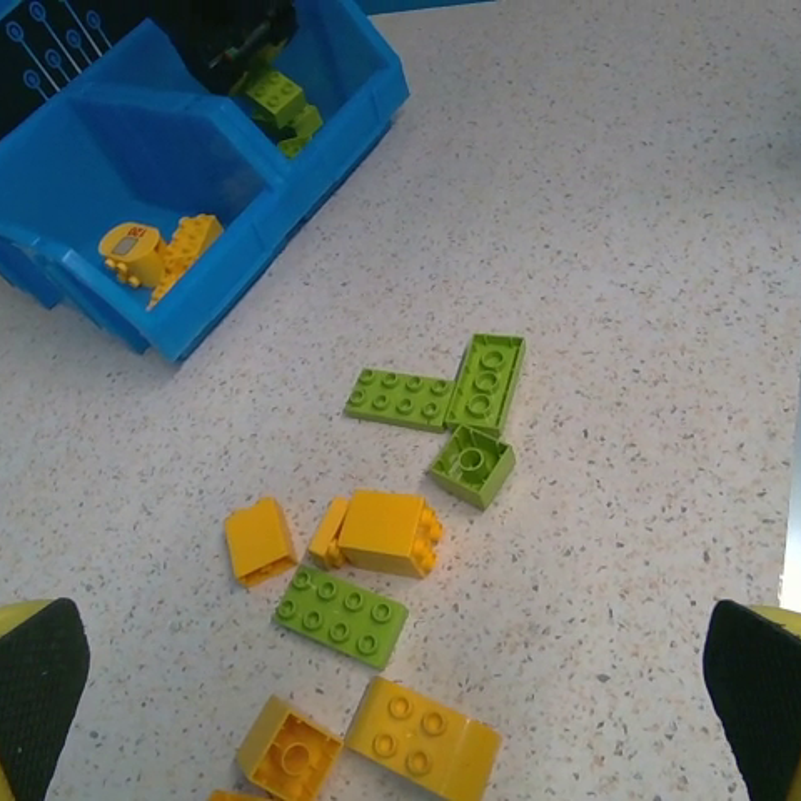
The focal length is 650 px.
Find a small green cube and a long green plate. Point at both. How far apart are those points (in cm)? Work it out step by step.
Small green cube: at (469, 464), depth ≈ 34.5 cm
Long green plate: at (341, 614), depth ≈ 32.1 cm
Gap across the image ≈ 9.8 cm
Depth gap = 34.5 - 32.1 = 2.4 cm
Distance = sqrt(gap across the image^2 + depth gap^2) = sqrt(9.8^2 + 2.4^2) = 10.1 cm
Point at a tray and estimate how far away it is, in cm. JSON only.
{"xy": [284, 207], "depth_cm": 47.8}
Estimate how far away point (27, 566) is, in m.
0.410
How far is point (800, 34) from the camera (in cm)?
48.3
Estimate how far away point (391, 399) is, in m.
0.389
